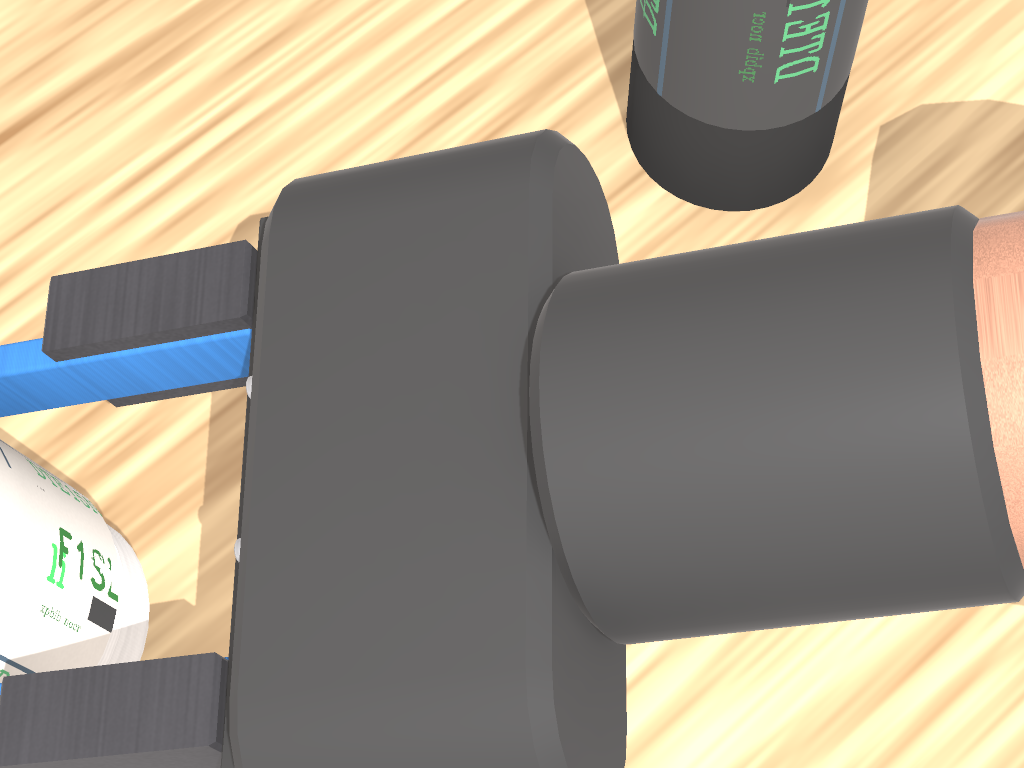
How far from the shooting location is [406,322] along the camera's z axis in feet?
1.276

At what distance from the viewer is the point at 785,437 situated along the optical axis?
342 millimetres

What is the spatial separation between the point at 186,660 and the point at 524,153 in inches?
4.58

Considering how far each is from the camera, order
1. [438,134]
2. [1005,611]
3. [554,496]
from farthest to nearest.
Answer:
[438,134] → [1005,611] → [554,496]

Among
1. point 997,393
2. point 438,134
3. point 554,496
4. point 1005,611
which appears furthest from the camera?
point 438,134

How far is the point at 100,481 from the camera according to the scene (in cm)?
54.1

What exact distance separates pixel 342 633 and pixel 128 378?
0.101m

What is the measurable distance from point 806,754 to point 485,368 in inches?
6.97

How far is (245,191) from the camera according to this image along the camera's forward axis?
583mm

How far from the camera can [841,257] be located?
35.3 cm

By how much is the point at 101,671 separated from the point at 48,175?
230 millimetres

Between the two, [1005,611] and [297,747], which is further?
[1005,611]

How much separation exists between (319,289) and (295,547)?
0.053 m

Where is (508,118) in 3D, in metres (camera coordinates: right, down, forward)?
(-0.001, -0.077, 0.595)

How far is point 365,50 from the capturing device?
606mm

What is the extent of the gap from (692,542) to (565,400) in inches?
1.29

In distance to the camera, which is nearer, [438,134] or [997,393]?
[997,393]

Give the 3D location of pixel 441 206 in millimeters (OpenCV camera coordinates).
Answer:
(-14, -34, 397)

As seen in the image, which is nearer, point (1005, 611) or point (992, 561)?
point (992, 561)

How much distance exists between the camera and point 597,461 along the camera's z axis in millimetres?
353

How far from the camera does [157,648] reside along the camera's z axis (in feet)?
1.703

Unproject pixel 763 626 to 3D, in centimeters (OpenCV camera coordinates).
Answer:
(4.5, 4.4, 37.0)

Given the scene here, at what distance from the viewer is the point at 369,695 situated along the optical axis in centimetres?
36.0
